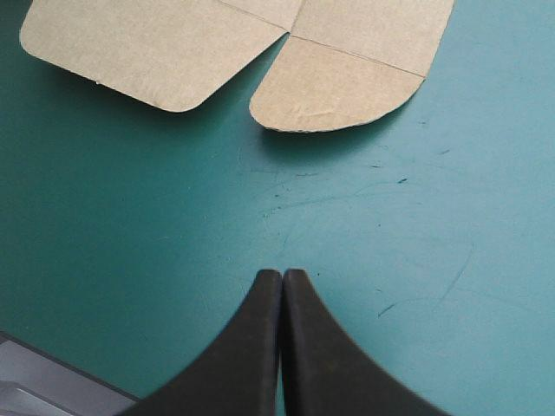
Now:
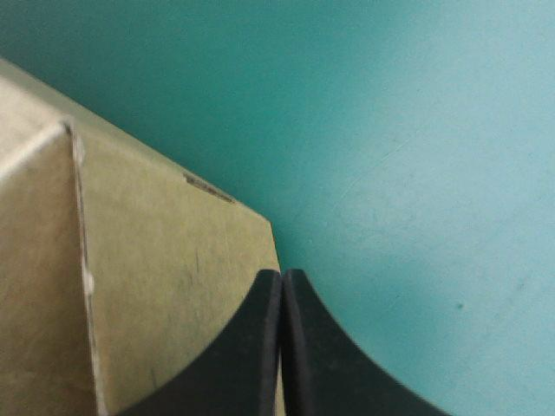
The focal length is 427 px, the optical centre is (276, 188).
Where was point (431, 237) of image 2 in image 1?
out of view
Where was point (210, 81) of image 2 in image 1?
out of view
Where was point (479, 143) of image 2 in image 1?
out of view
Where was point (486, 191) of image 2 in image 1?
out of view
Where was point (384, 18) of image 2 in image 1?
out of view
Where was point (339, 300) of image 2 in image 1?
out of view
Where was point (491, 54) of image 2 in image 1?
out of view
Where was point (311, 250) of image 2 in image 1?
out of view
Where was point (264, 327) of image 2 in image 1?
on the gripper
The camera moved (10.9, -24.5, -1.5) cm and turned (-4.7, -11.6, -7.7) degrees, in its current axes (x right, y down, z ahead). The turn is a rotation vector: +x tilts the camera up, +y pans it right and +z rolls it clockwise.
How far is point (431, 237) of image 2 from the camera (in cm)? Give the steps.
Same point in image 1: out of view, so can't triangulate
Depth ≈ 28.4 cm
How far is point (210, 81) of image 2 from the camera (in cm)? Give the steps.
Same point in image 1: out of view, so can't triangulate
Depth ≈ 35.0 cm
